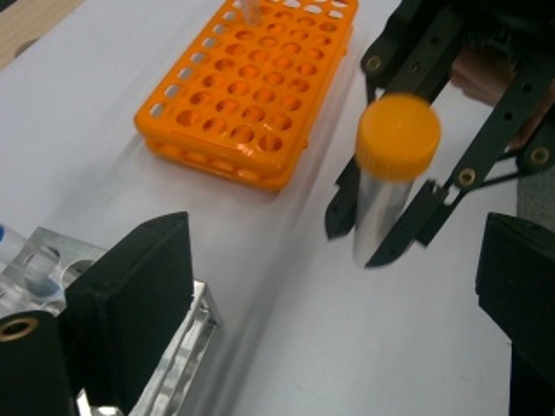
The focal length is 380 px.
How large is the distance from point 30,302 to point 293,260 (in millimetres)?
163

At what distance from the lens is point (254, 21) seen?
348mm

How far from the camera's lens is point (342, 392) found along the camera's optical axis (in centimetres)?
23.9

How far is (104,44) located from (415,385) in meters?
0.430

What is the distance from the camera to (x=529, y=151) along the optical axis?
0.388 feet

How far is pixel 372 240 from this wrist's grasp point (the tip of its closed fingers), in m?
0.042

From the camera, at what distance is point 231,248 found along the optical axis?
11.38 inches

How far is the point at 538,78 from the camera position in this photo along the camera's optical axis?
116mm

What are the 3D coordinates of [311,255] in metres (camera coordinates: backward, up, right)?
(-0.287, -0.036, 0.026)

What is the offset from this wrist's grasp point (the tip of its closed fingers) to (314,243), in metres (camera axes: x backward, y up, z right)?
(-0.180, -0.020, 0.012)

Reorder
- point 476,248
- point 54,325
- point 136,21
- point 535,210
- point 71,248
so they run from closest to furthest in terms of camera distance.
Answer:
point 54,325
point 71,248
point 476,248
point 136,21
point 535,210

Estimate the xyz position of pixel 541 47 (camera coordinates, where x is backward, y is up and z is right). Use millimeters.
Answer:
(-116, 52, 86)

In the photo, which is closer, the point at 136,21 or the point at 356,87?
the point at 356,87

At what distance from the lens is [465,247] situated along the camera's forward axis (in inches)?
11.53

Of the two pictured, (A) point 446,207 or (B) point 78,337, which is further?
(A) point 446,207

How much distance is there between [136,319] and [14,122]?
357 millimetres

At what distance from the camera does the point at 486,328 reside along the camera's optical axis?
0.260 metres

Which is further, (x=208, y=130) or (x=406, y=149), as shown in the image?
(x=208, y=130)

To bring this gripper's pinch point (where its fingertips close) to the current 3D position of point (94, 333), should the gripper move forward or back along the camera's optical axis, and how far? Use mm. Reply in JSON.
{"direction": "back", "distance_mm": 45}

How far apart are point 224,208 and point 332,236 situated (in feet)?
0.549

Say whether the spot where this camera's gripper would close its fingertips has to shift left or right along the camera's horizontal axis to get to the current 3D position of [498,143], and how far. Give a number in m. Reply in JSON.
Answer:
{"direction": "right", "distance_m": 0.057}

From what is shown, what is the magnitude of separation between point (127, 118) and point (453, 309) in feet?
1.051

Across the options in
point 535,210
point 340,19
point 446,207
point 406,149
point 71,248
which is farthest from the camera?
point 535,210

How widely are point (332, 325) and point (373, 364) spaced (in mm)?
37

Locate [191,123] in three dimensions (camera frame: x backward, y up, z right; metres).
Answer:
(-0.299, 0.066, -0.067)

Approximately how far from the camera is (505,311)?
0.081m

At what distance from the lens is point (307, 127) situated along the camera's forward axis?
0.306 metres
